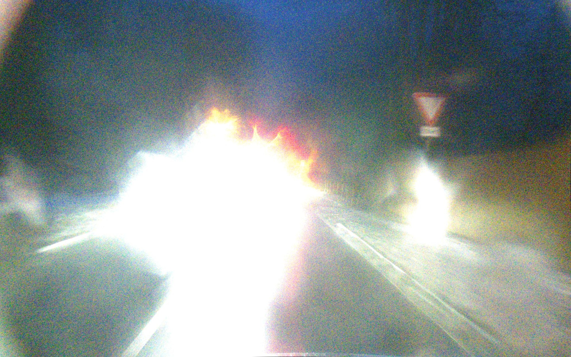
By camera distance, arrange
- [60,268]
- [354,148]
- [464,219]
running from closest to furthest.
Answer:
1. [60,268]
2. [464,219]
3. [354,148]

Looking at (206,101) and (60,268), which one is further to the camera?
(206,101)

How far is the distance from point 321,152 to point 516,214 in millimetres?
45926

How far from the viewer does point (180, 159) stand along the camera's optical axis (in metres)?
48.5

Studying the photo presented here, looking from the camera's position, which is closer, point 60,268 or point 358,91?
point 60,268

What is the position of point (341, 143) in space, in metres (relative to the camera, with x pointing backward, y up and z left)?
(-46.13, 2.94, -4.95)

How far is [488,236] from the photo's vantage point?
10.3m

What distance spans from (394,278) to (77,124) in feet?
158

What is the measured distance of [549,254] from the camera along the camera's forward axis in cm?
831

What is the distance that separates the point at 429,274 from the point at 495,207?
168 inches

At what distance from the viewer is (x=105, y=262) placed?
834cm

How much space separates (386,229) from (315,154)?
42.5m

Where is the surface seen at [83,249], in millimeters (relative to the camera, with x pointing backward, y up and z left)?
(-9586, -1411, 4129)

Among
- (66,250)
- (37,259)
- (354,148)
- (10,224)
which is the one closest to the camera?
(37,259)

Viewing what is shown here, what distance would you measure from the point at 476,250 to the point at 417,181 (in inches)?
306

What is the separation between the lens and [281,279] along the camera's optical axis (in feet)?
23.9

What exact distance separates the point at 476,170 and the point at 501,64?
11.1 meters

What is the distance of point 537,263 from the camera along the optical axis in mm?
7841

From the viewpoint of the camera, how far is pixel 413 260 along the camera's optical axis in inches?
320

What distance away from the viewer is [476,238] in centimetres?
1134

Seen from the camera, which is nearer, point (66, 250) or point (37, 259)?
point (37, 259)

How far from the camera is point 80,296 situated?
606 centimetres

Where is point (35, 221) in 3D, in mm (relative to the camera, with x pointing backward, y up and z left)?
(-11925, -1094, 6316)
